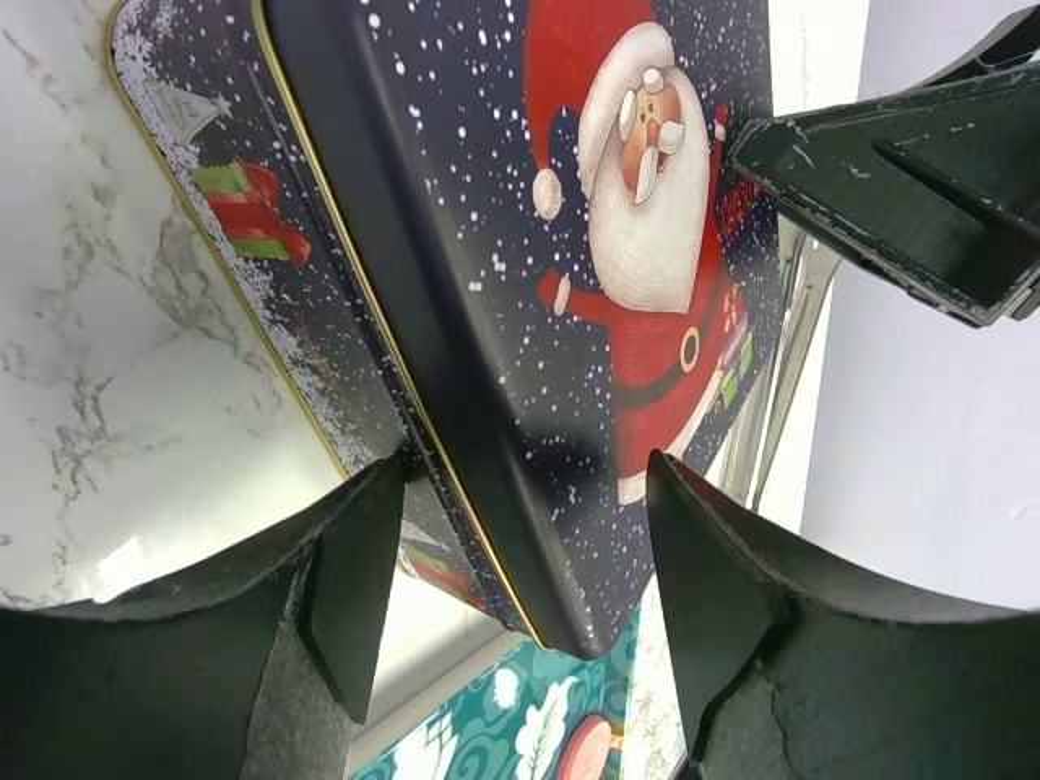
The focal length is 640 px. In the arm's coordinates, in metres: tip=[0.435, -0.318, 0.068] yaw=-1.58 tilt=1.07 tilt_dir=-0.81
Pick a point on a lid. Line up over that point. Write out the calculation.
Lid: pixel (520, 489)
Spot straight below the gripper: (521, 472)
Offset right in the picture ≈ -0.021 m
Offset up in the picture ≈ 0.006 m (measured in the arm's xy plane; from this camera angle, the point appears below the landing spot)
Picture right, in the arm's axes = (cos(yaw), sin(yaw)) = (cos(-1.58), sin(-1.58)) = (-0.009, -1.000)
Picture up, in the arm's axes = (-sin(yaw), cos(yaw)) = (1.000, -0.009)
Move = offset right × picture right + offset up × picture up = -0.021 × (-0.009, -1.000) + 0.006 × (1.000, -0.009) = (0.006, 0.021) m
Goal = tip + move = (0.435, -0.318) + (0.006, 0.021) = (0.441, -0.297) m
Distance to move = √(0.006² + 0.021²) = 0.022 m
Lined up to begin with (within 0.02 m)? 0.022 ≥ 0.02, so no
